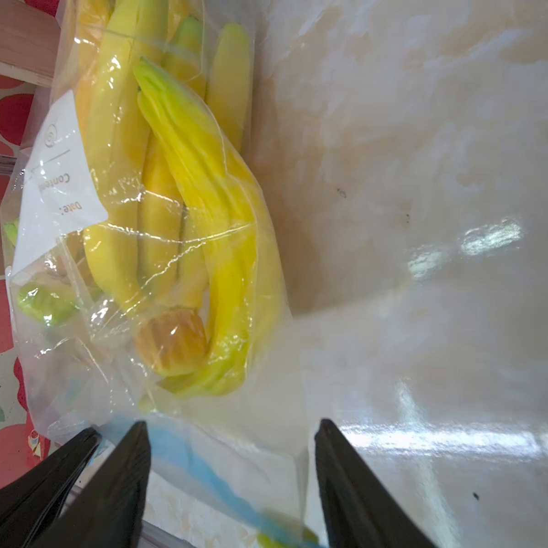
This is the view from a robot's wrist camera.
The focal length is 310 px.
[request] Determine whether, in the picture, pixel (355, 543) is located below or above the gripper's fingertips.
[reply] Pixel (355, 543) appears below the gripper's fingertips in the picture.
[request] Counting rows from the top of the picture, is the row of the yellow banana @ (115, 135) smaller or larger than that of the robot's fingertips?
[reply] The row number is smaller for the yellow banana @ (115, 135).
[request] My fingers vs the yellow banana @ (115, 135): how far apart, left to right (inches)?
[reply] Probably 2.2 inches left.
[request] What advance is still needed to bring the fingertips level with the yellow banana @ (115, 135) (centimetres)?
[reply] Still 9.2 centimetres.
